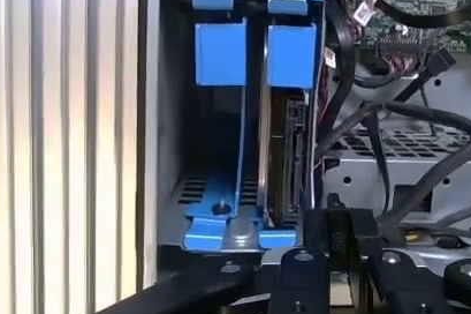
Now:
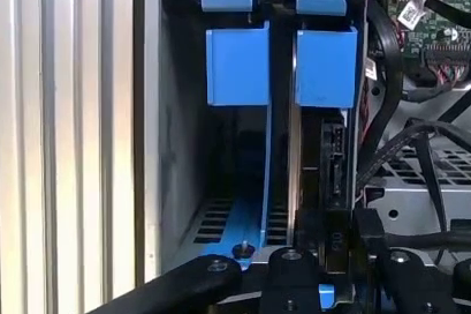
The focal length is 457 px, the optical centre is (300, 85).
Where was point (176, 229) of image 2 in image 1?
[164, 192]
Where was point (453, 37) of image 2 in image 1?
[403, 32]
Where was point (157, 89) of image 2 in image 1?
[156, 71]
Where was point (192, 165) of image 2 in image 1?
[176, 138]
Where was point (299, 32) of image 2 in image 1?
[270, 27]
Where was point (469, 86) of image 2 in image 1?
[416, 74]
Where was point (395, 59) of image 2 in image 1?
[349, 50]
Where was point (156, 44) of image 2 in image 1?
[156, 35]
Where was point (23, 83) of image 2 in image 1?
[14, 66]
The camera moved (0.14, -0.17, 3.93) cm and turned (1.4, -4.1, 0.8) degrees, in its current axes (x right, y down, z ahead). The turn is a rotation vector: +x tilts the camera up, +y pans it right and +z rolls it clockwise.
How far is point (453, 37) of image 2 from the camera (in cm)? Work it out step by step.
Same point in image 1: (403, 32)
Lens distortion: small
Corrected for the turn = (403, 32) rotated by (-1.4, 4.1, -0.8) degrees = (437, 41)
Parallax in x = 437 − 453 = -16 px
Pixels from centre = 437 − 300 = 137 px
Depth = (focal length × move right − pixels from centre × move ahead) ÷ parallax = (457 × 0.14 − 137 × 3.93) ÷ (-16) = (63.98 − 538.41) ÷ (-16) = -474.43 ÷ (-16) = 29.7 cm
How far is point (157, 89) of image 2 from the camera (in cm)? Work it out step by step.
Same point in image 1: (156, 71)
Lens distortion: small
Corrected for the turn = (156, 71) rotated by (-1.4, 4.1, -0.8) degrees = (191, 84)
Parallax in x = 191 − 157 = 34 px
Pixels from centre = 191 − 300 = -109 px
Depth = (focal length × move right − pixels from centre × move ahead) ÷ parallax = (457 × 0.14 − (-109) × 3.93) ÷ 34 = (63.98 − (-428.37)) ÷ 34 = 492.35 ÷ 34 = 14.5 cm
